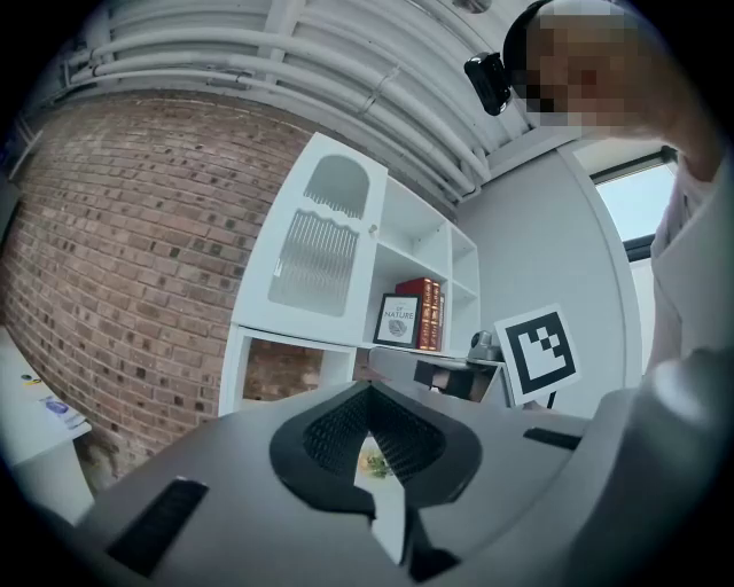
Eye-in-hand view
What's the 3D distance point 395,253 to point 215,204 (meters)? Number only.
0.760
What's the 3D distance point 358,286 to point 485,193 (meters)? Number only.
1.591
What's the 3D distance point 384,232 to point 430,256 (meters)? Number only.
0.259
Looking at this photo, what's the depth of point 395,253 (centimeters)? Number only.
57.1
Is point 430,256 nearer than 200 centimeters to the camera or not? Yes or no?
Yes.
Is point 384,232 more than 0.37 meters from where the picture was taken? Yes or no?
Yes.
